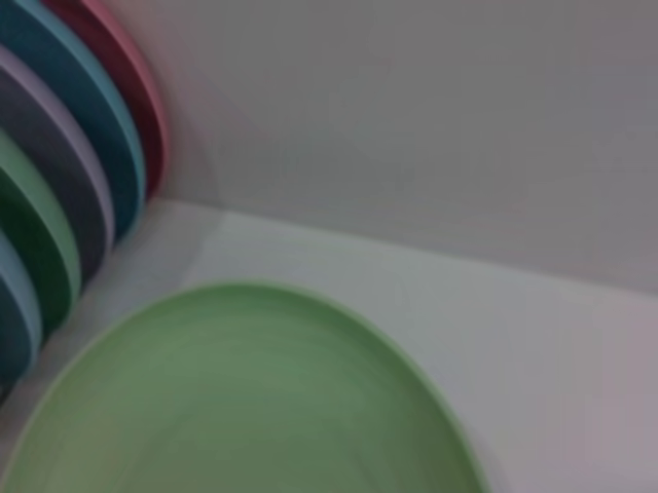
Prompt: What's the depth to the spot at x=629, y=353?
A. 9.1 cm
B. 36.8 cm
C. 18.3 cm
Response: B.

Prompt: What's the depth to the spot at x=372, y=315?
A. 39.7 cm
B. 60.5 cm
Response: A.

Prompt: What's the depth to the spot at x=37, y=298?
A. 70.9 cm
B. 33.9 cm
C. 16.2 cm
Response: B.

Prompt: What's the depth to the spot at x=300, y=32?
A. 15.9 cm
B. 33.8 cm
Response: B.

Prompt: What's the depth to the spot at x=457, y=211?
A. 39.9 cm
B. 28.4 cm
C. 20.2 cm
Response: A.

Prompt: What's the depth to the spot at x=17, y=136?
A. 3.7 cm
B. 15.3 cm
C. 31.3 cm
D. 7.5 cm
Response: C.

